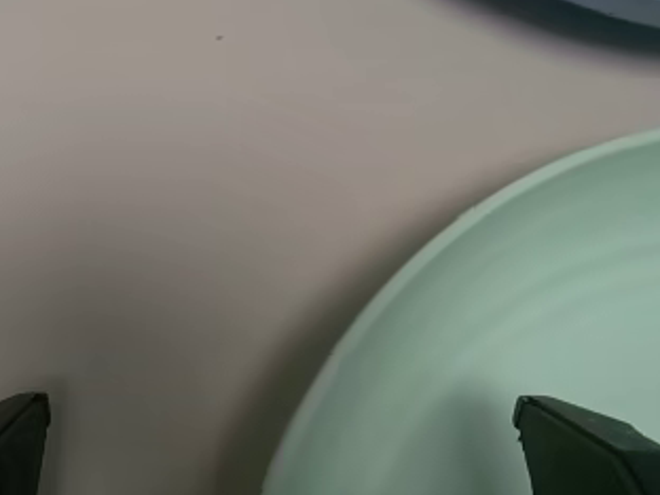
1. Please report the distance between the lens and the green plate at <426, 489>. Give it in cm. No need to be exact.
The z-distance from the camera to the green plate at <426, 489> is 14 centimetres.
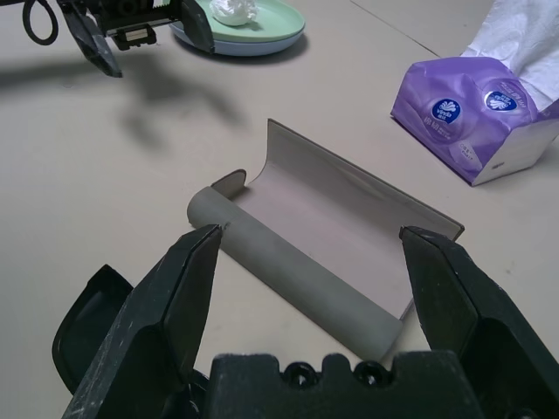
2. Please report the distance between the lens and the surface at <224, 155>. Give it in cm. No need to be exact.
The z-distance from the camera to the surface at <224, 155> is 30 centimetres.
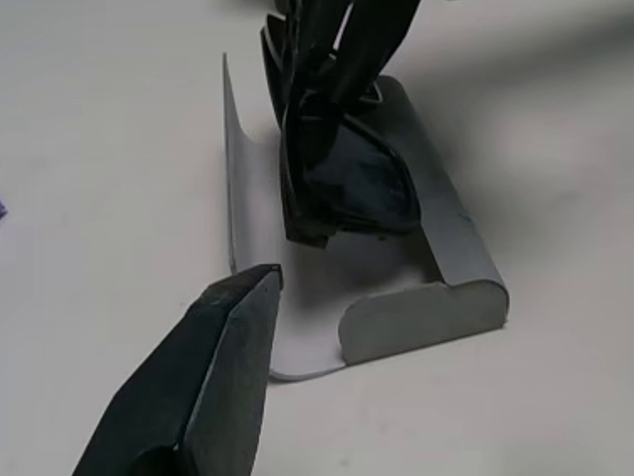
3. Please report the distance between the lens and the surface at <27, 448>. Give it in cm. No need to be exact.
The z-distance from the camera to the surface at <27, 448> is 22 centimetres.
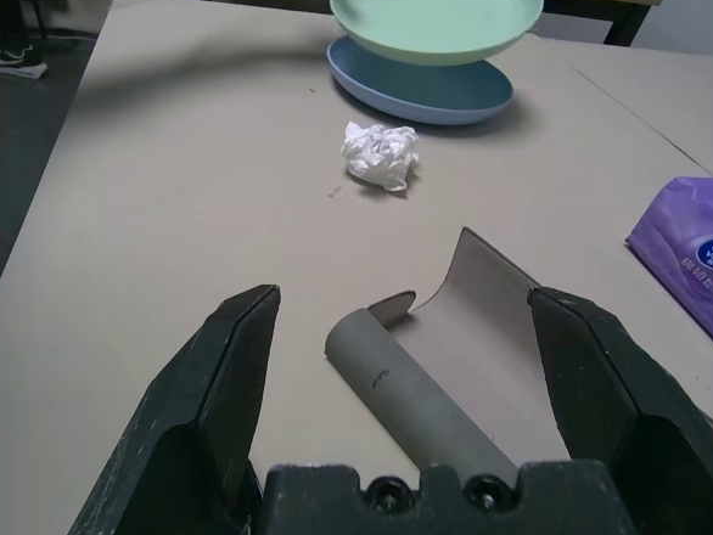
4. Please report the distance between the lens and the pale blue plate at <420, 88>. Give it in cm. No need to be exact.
The z-distance from the camera to the pale blue plate at <420, 88> is 49 centimetres.
